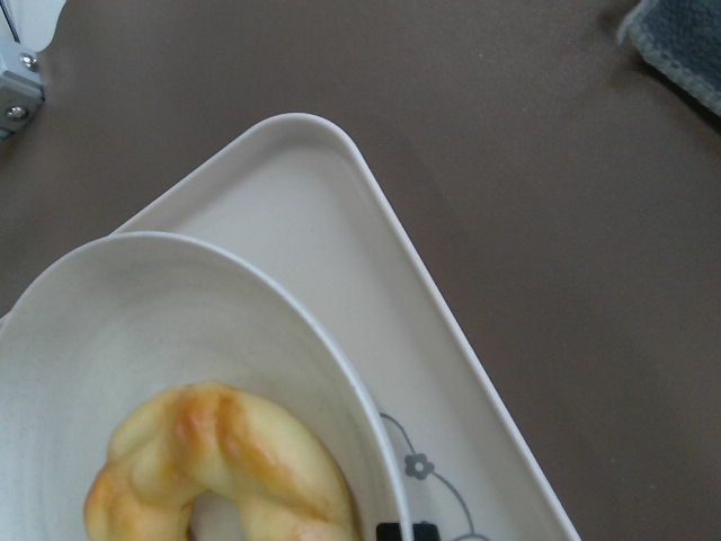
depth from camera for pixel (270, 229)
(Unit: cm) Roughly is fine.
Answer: 22 centimeters.
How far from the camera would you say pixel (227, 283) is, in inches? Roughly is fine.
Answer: 7 inches.
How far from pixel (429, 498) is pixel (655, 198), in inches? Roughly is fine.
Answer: 5 inches.
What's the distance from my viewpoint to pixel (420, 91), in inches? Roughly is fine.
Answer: 8 inches.
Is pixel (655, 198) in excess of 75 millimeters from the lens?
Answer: Yes.
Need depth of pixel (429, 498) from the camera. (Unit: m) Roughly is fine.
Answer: 0.19 meters.
